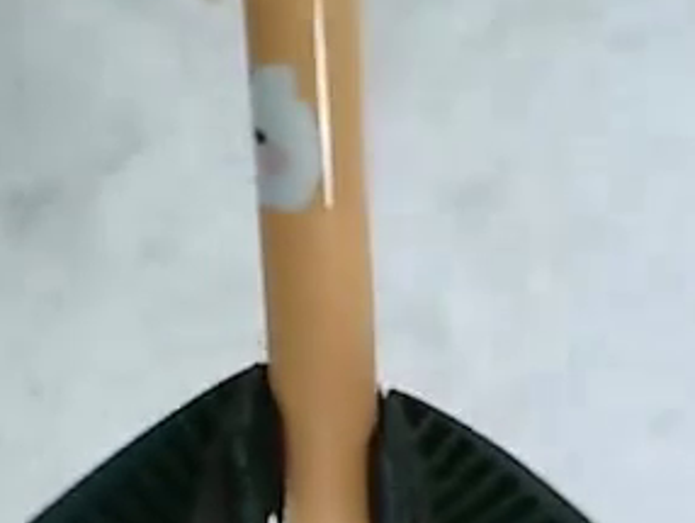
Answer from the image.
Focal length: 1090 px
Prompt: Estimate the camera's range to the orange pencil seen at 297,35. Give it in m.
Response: 0.108 m

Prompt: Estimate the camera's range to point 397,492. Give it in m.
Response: 0.121 m

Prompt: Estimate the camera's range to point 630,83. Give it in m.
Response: 0.185 m

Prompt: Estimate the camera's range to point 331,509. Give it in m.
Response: 0.130 m

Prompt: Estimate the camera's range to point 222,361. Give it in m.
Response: 0.205 m

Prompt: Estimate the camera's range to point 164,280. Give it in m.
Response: 0.199 m

